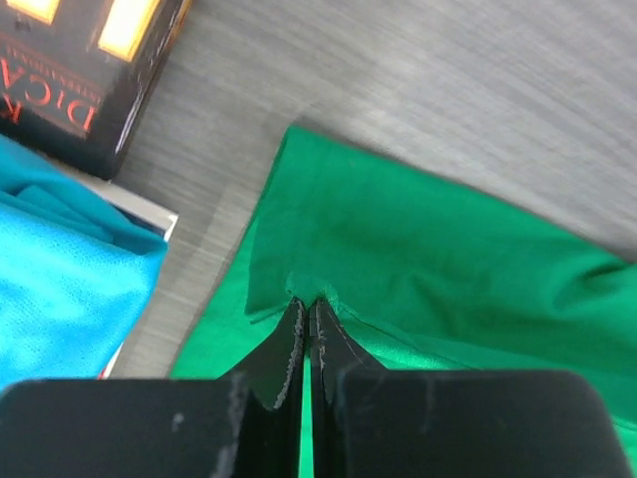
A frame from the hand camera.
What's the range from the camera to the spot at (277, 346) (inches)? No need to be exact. 4 inches
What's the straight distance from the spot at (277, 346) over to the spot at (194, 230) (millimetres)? 154 millimetres
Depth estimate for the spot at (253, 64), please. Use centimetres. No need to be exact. 20 centimetres
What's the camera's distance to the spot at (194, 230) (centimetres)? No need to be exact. 24 centimetres
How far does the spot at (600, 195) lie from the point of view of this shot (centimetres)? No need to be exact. 24 centimetres
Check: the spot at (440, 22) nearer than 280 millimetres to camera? yes
